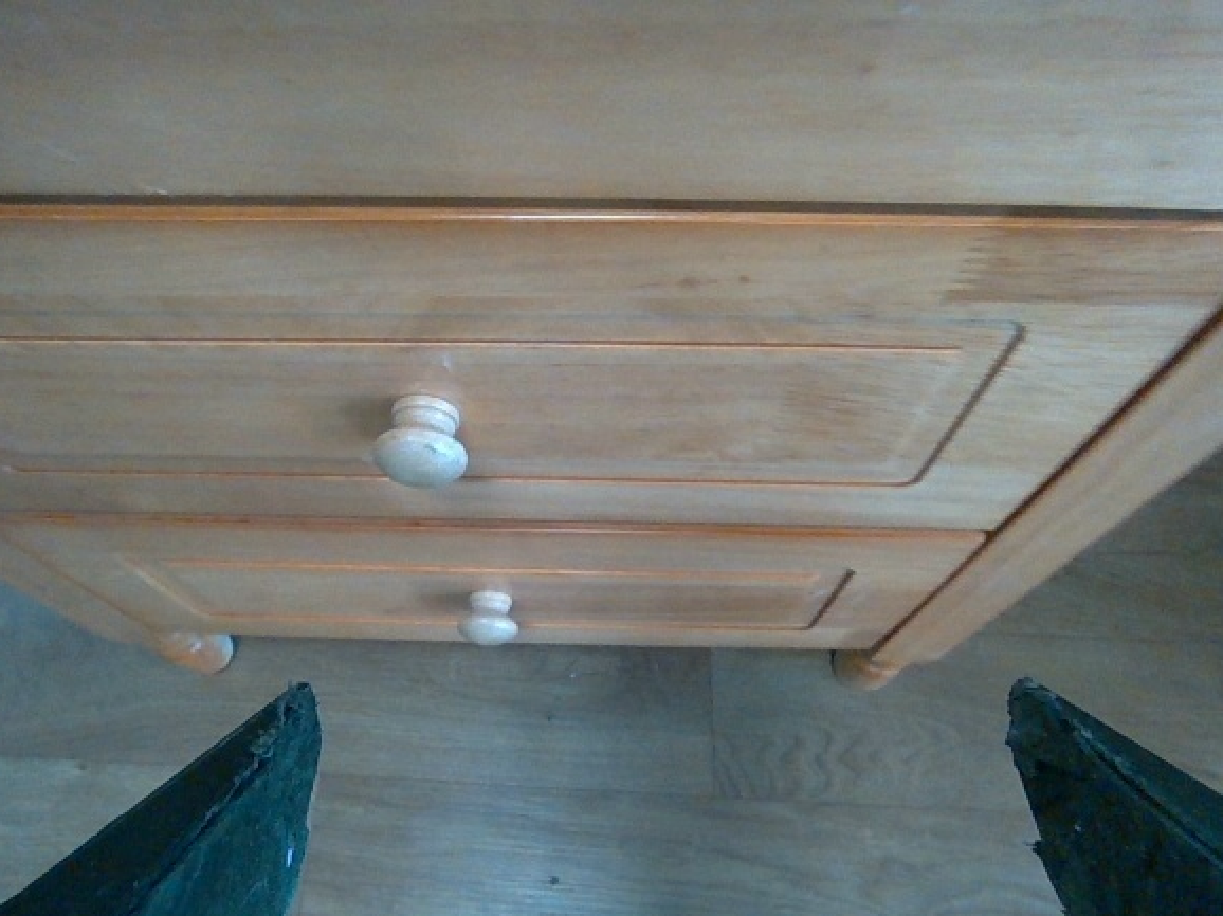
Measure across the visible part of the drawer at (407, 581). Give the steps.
True size ≈ 36.6 cm
Edges: (76, 576), (928, 590)
Size in the image = sqrt((928 - 76)^2 + (590 - 576)^2) = 852 px
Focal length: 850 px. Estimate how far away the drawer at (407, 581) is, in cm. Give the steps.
Depth = focal length * true size / size in the image = 850 * 36.6 / 852 = 36.5 cm
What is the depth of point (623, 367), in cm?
21.0
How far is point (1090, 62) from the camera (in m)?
0.132
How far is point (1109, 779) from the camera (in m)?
0.083
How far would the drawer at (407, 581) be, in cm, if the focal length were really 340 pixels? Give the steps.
Depth = focal length * true size / size in the image = 340 * 36.6 / 852 = 14.6 cm
